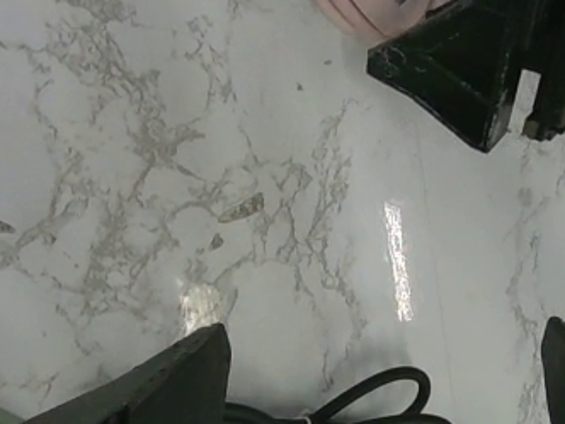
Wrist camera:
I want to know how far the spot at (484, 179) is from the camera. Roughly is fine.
approximately 41 centimetres
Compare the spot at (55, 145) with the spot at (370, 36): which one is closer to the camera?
the spot at (55, 145)
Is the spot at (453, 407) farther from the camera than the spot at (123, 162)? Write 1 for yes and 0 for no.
1
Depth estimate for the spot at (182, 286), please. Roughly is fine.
approximately 33 centimetres
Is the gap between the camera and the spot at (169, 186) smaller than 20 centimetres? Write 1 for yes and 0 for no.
0
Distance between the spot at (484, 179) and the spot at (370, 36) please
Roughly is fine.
approximately 12 centimetres
